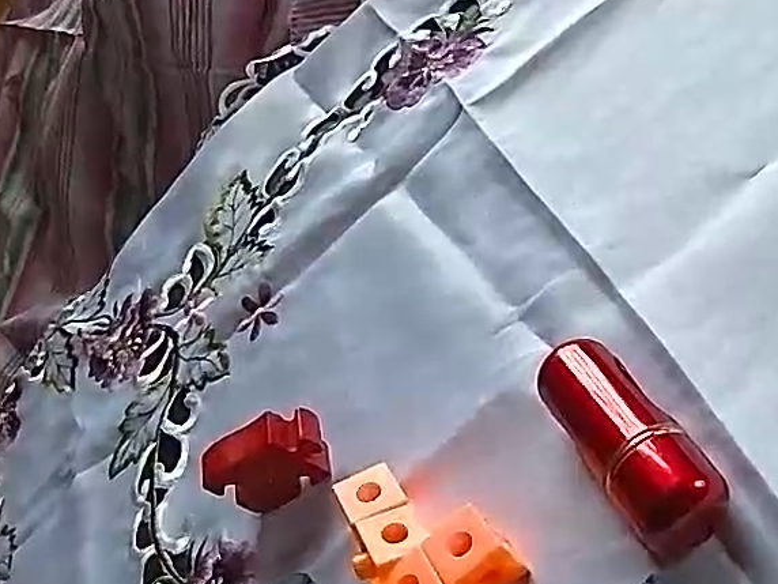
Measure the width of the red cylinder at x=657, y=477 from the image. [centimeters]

Maybe 2.5 cm.

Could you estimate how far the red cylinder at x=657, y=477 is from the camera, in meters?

0.205 m.

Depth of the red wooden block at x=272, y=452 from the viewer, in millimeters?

The depth is 294 mm.

